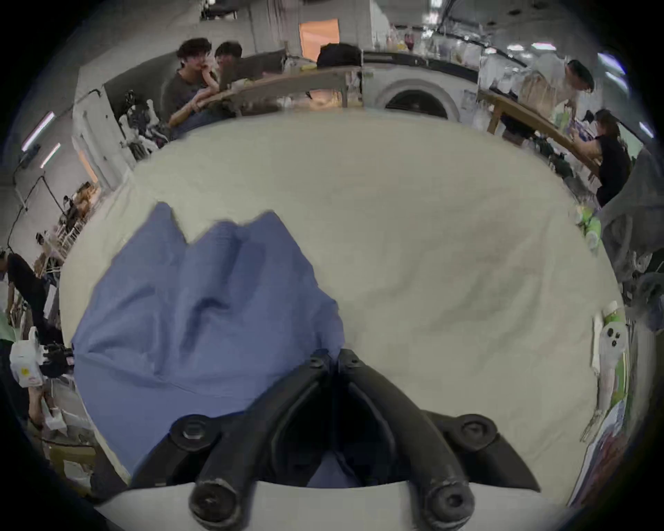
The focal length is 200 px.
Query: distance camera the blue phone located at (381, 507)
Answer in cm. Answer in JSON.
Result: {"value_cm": null}
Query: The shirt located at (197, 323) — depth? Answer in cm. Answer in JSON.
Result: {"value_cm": 13.9}
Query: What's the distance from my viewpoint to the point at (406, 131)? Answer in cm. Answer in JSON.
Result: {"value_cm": 40.4}
